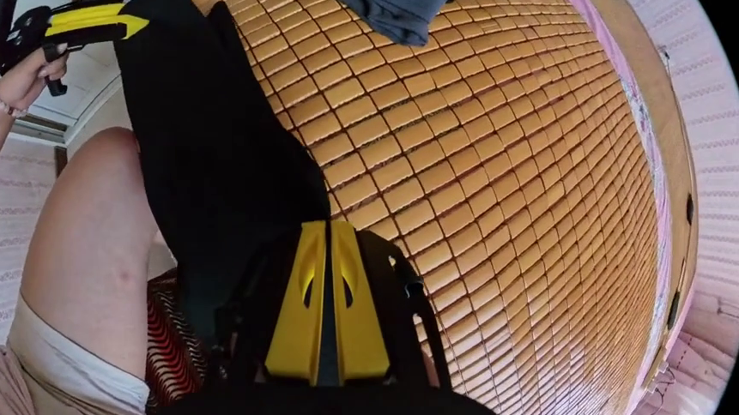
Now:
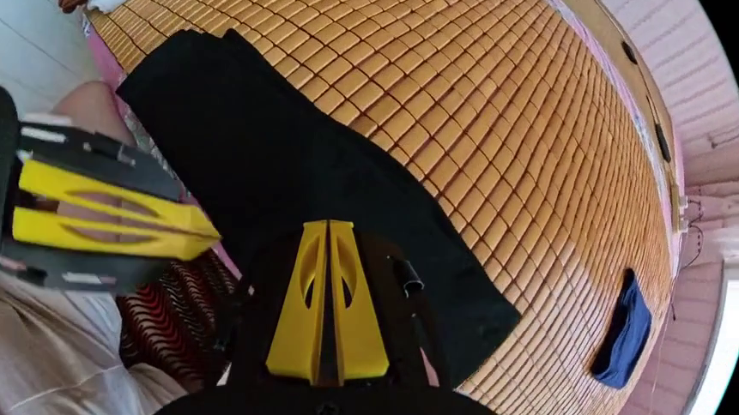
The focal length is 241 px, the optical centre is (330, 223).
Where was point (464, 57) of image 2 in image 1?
[524, 222]
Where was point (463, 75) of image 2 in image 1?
[512, 247]
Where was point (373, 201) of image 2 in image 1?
hidden
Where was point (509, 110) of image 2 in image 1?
[537, 287]
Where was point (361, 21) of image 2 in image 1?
[433, 156]
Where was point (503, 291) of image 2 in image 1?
out of view
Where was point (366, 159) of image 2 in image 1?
hidden
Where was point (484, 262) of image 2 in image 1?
hidden
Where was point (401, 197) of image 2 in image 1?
hidden
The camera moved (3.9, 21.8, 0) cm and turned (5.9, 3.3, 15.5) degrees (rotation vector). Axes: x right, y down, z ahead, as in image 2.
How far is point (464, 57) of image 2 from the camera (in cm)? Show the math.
In image 1: (524, 222)
Lens distortion: too large to triangulate
Depth ~ 29.0 cm
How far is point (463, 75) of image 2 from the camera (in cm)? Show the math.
In image 1: (512, 247)
Lens distortion: too large to triangulate
Depth ~ 29.0 cm
